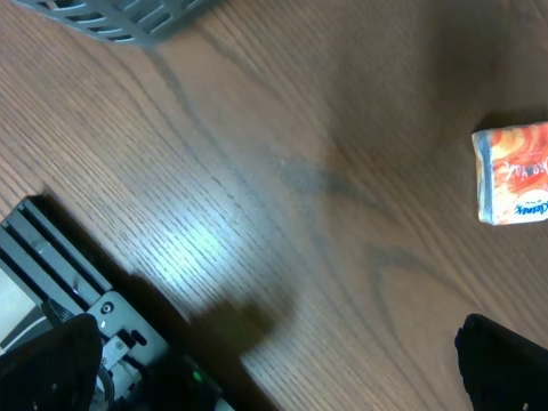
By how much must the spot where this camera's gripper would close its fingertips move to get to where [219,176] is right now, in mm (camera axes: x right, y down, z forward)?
(-45, -59, 220)

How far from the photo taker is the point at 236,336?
0.324 metres

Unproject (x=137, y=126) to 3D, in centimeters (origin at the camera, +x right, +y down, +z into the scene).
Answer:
(-11.6, -6.8, 31.5)

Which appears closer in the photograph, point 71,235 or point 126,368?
point 126,368

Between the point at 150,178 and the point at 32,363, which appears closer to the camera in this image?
the point at 32,363

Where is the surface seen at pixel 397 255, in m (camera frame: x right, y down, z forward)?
(0.104, 0.042, 0.311)

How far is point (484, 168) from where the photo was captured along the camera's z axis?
285 mm

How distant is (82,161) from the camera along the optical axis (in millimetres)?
320

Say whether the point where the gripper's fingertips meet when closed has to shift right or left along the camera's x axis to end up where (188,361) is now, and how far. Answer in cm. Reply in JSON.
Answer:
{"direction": "left", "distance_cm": 6.9}

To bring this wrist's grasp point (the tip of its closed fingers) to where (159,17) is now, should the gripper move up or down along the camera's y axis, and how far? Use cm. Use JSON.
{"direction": "up", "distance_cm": 16.1}

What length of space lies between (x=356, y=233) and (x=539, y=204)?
0.136 meters

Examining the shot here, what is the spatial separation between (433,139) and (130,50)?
0.862 ft

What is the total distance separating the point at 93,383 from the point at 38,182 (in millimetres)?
288

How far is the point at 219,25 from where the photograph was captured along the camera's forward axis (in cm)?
30.6

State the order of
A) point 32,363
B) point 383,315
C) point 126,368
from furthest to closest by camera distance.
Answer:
point 383,315 → point 126,368 → point 32,363

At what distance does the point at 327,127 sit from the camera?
307 mm

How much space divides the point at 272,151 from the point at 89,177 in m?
0.160

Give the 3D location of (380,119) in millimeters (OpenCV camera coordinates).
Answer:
(88, -71, 304)

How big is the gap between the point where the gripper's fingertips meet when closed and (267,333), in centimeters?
24.0

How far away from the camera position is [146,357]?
0.977 feet

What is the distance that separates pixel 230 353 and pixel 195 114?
208mm

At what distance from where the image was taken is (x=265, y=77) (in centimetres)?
30.7

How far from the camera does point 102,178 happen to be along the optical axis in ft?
1.052

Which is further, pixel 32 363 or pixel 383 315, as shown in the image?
pixel 383 315

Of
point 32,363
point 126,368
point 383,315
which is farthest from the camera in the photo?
point 383,315

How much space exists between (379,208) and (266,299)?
0.405 feet

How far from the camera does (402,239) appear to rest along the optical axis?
31.0 centimetres
